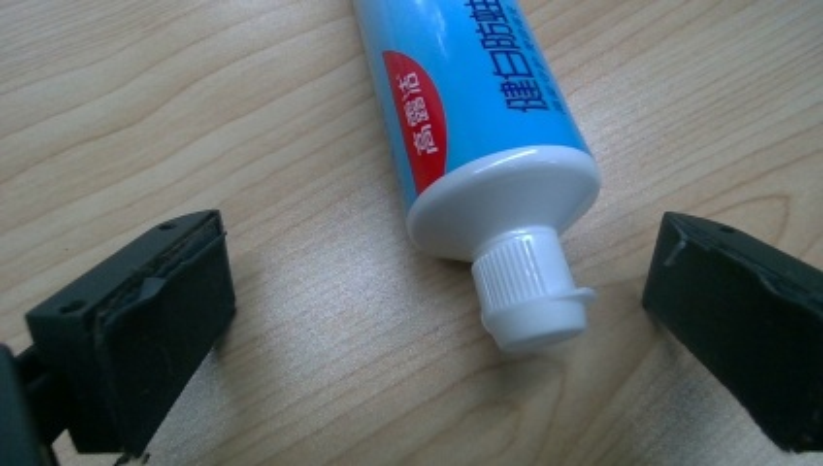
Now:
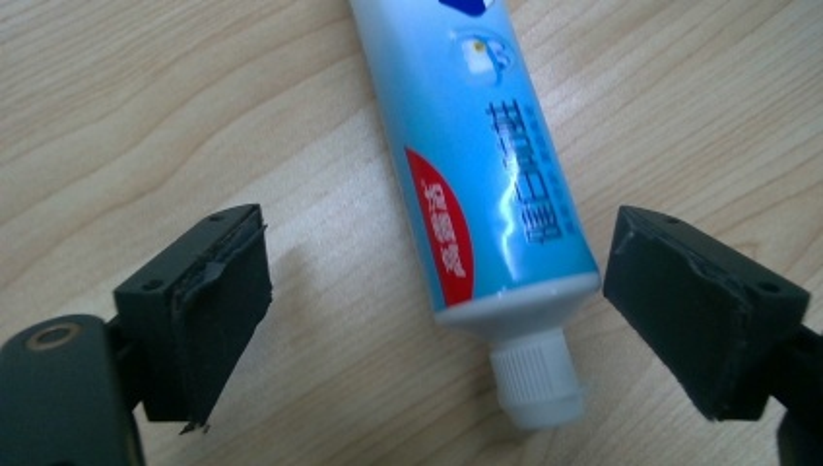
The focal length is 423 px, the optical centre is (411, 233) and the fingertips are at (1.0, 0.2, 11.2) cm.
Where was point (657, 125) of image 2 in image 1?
[659, 81]
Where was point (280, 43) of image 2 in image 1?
[277, 6]
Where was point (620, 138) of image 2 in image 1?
[620, 92]
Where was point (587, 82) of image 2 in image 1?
[582, 42]
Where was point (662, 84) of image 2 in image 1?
[662, 45]
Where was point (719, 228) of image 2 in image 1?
[741, 179]
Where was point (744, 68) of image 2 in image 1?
[749, 33]
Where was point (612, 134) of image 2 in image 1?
[611, 88]
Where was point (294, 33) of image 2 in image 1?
out of view
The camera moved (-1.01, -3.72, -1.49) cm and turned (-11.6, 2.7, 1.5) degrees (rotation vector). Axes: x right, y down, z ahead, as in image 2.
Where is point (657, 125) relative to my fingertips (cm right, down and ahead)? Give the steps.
Same point in image 1: (659, 81)
Lens distortion: small
With the camera's turn undone = (659, 81) rotated by (11.6, -2.7, -1.5) degrees = (651, -26)
Disparity in y = -26 - 125 = -151 px
Pixels from centre = -26 - 233 = -259 px
Depth = (focal length * move down - pixels from centre * move ahead) / disparity = (423 * (-3.72) - (-259) * (-1.49)) / (-151) = (-1573.56 - 385.91) / (-151) = -1959.47 / (-151) = 13.0 cm
Right of the camera = (x - centre x) * depth / focal length = (657 - 411) * 13.0 / 423 = 7.6 cm
Down from the camera = (y - centre y) * depth / focal length = (125 - 233) * 13.0 / 423 = -3.3 cm
Offset = (right, down, depth) - fingertips = (7.6, -3.3, 13.0) - (1.0, 0.2, 11.2) = (6.6, -3.5, 1.8) cm
Would the fingertips close on that exact spot? no
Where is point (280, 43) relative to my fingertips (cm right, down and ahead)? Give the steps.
Same point in image 1: (277, 6)
Lens distortion: small
With the camera's turn undone = (277, 6) rotated by (11.6, -2.7, -1.5) degrees = (225, -121)
Disparity in y = -121 - 43 = -164 px
Pixels from centre = -121 - 233 = -354 px
Depth = (focal length * move down - pixels from centre * move ahead) / disparity = (423 * (-3.72) - (-354) * (-1.49)) / (-164) = (-1573.56 - 527.46) / (-164) = -2101.02 / (-164) = 12.8 cm
Right of the camera = (x - centre x) * depth / focal length = (280 - 411) * 12.8 / 423 = -4.0 cm
Down from the camera = (y - centre y) * depth / focal length = (43 - 233) * 12.8 / 423 = -5.7 cm
Offset = (right, down, depth) - fingertips = (-4.0, -5.7, 12.8) - (1.0, 0.2, 11.2) = (-5.0, -5.9, 1.6) cm
Would the fingertips close on that exact spot? no
